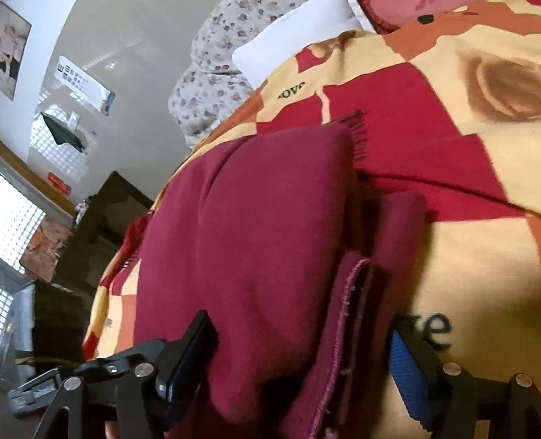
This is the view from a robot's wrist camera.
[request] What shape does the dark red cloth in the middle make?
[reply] It forms a soft, rounded, roughly rectangular bundle with draped folds.
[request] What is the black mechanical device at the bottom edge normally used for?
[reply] Gripping and picking up objects
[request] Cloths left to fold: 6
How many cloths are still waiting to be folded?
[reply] 6 cloths
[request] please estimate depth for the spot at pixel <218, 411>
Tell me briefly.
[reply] Roughly 3.1 in from the viewpoint.
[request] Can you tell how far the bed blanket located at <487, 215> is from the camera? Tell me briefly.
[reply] Approximately 3.8 in.
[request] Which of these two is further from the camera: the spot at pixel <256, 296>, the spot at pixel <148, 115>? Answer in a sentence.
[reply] The spot at pixel <148, 115> is the more distant one.
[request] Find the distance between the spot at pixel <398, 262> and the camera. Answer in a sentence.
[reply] It's about 3.9 in away.
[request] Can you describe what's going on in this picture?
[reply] A dark red cloth is bunched up close to the camera, with black gripper parts at the bottom of the view. It rests on a patterned fabric in yellow, orange and red, with more pale fabric farther back. The view is tilted, and a pale wall and some other items show at the upper left.
